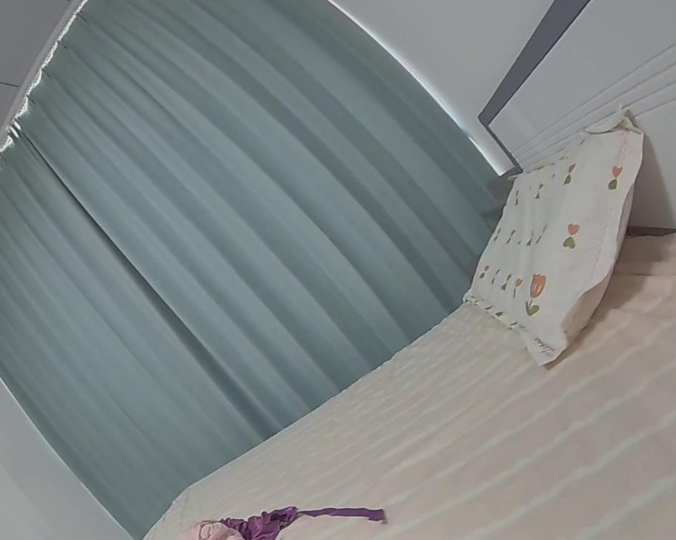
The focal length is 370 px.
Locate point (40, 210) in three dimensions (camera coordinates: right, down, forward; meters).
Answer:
(-1.780, -0.490, 1.878)

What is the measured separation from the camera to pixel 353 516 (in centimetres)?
54.3

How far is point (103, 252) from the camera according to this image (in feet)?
6.03

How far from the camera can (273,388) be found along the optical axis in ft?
5.81

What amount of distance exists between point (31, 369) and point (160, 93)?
208.1 centimetres

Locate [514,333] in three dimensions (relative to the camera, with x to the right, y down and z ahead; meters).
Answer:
(0.391, 0.121, 0.796)

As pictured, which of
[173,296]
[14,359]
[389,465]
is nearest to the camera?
[389,465]

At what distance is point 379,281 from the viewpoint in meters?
1.66

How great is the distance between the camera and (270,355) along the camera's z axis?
1.76 metres

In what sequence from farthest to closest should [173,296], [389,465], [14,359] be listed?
[14,359], [173,296], [389,465]

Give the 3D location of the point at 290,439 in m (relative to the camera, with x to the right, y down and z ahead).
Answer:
(-0.160, 0.603, 1.233)

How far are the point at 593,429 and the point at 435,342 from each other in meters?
0.73

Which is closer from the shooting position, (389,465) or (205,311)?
(389,465)

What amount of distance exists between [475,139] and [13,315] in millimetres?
2964

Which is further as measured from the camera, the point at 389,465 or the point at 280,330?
the point at 280,330

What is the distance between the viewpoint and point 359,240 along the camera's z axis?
165.3cm

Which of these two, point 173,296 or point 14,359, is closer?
point 173,296

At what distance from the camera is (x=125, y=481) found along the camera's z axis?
78.76 inches

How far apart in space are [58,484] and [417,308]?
2786mm

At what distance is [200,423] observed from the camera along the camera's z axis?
6.048 ft

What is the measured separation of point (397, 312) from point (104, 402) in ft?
6.17

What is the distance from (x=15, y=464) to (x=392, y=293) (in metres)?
2.81

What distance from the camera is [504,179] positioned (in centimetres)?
138.3
